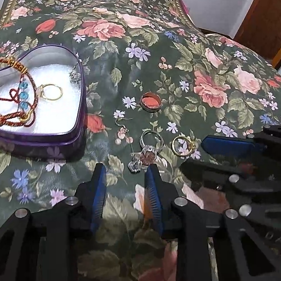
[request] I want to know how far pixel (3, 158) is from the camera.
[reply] 101 mm
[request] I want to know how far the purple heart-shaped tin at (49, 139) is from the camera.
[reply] 93 mm
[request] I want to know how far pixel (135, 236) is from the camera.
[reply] 103 mm
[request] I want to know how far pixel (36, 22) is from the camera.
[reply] 161 mm
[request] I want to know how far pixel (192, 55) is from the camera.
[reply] 209 mm
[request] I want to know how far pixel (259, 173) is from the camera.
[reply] 147 mm
